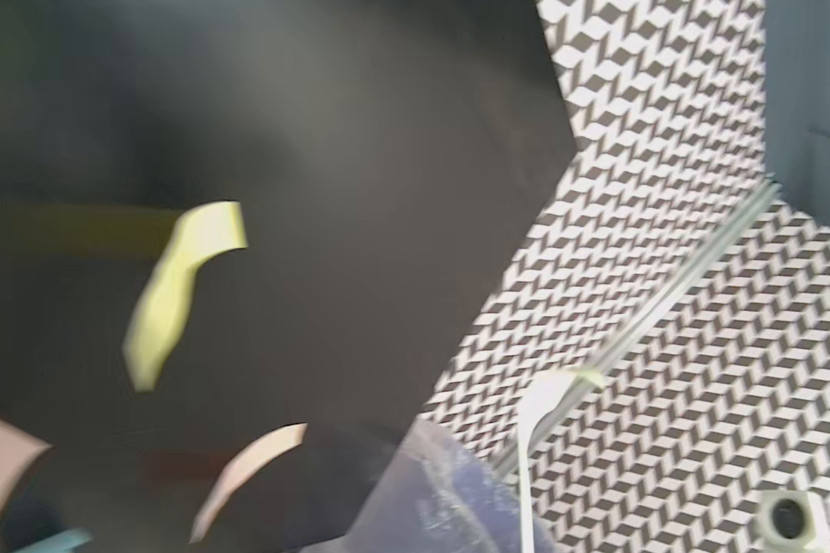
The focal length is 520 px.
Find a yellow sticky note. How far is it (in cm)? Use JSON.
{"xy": [206, 229], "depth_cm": 19.3}
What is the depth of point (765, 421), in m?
0.835
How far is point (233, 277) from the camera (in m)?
0.215
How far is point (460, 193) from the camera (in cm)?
32.8
